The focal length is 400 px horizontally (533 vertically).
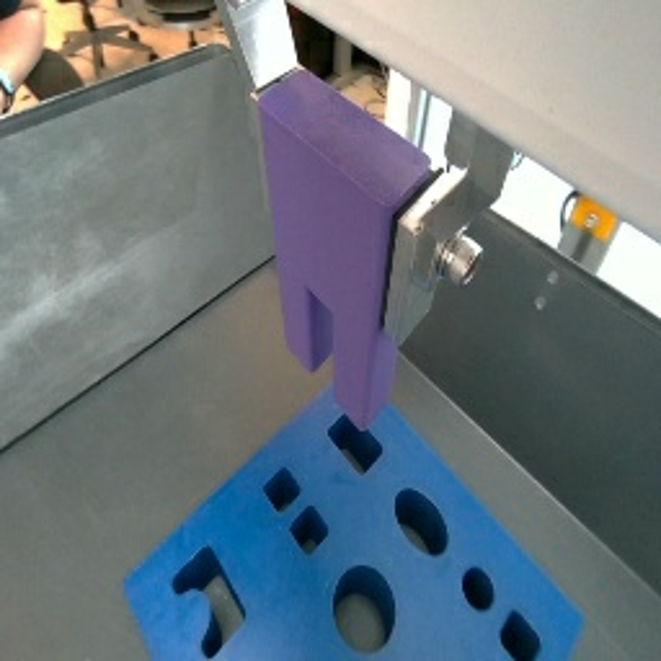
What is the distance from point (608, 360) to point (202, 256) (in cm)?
42.0

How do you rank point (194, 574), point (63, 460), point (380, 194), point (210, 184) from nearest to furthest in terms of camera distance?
point (380, 194) < point (194, 574) < point (63, 460) < point (210, 184)

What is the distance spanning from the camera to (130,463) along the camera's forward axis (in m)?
0.381

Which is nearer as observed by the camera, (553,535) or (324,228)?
(324,228)

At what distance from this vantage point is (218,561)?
0.290 m

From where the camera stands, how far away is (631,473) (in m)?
0.324

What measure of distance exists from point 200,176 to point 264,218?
3.53 inches

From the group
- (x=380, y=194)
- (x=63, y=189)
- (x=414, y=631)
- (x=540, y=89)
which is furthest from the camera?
(x=63, y=189)

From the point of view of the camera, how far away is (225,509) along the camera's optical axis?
30.9 cm

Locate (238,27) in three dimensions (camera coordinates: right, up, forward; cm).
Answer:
(-2.6, 6.9, 12.1)

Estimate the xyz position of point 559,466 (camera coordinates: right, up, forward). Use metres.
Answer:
(0.215, -0.093, 0.365)

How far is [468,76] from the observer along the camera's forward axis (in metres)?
0.071

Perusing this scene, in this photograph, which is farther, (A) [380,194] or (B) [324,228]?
(B) [324,228]

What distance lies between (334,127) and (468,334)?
1.027ft

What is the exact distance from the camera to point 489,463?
15.43 inches

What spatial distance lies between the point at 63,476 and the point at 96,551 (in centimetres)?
7.2

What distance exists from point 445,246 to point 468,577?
0.253m

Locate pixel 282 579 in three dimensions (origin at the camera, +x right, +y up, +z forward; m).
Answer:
(-0.028, -0.132, 0.283)

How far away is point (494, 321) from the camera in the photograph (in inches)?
14.75

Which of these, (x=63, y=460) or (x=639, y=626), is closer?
(x=639, y=626)

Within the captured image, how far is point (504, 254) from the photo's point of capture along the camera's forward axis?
35.2 centimetres

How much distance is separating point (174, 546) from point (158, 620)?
0.038m

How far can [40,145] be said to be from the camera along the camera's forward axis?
0.412m
